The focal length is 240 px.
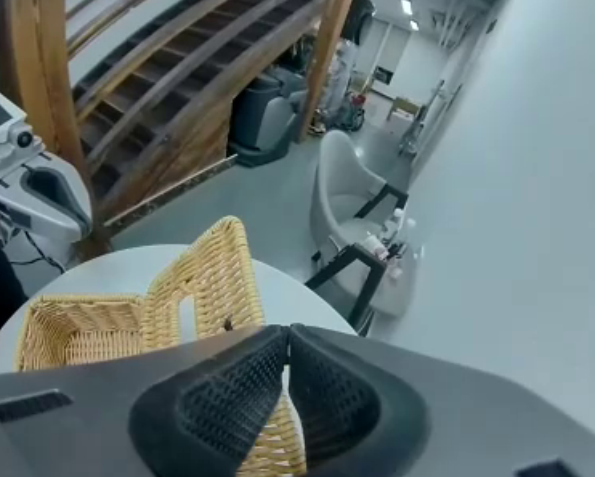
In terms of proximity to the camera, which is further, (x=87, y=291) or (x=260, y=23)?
(x=260, y=23)

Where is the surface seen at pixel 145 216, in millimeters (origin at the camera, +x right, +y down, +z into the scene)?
(-909, -115, 1304)

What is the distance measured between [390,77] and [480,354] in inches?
185.24

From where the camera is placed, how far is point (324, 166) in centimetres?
70.7

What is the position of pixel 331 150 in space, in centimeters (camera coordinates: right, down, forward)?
(11.1, -28.2, 74.7)

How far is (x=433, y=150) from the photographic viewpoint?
2032 mm

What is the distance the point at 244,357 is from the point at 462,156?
1.465 m

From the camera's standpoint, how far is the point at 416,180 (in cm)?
212.0

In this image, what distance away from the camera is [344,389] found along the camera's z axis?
7.3 centimetres

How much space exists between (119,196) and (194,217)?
47.9 centimetres

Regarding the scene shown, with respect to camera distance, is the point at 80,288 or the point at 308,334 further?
the point at 80,288

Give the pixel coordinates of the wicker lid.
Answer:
[193, 283]

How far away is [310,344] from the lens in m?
0.093

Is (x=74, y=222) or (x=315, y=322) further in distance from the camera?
(x=315, y=322)

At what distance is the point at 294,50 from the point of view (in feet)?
6.931

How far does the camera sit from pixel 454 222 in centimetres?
87.3

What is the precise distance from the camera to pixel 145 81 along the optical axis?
1.236 metres

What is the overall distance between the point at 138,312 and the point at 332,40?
92.63 inches
